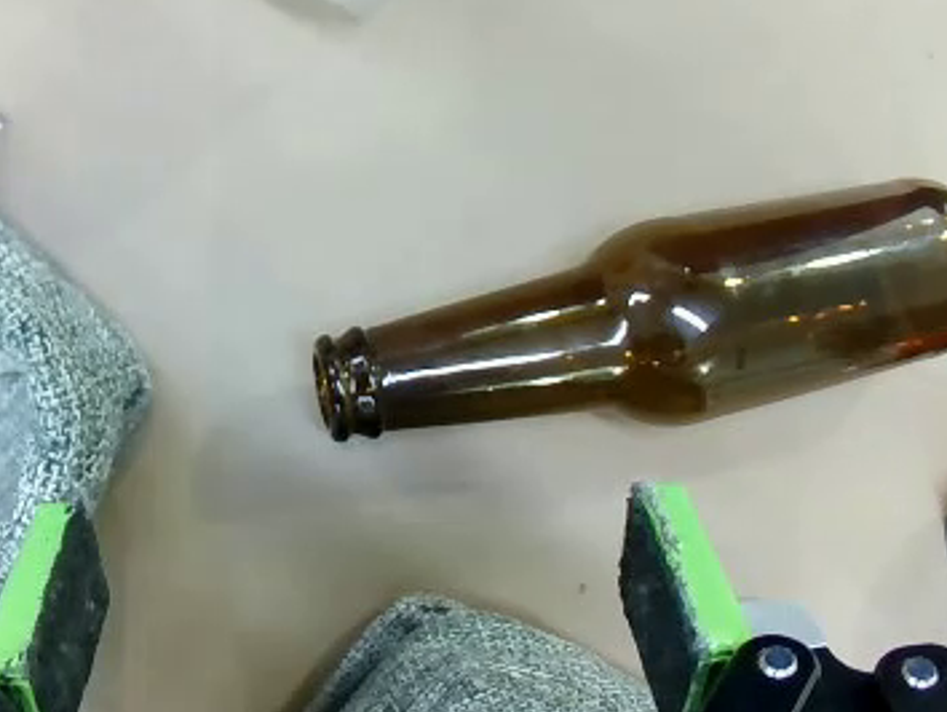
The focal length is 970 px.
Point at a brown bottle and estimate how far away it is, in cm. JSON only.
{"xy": [728, 309], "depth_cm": 22.1}
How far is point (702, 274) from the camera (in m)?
0.221
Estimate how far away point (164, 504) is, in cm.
24.3
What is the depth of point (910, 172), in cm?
29.3
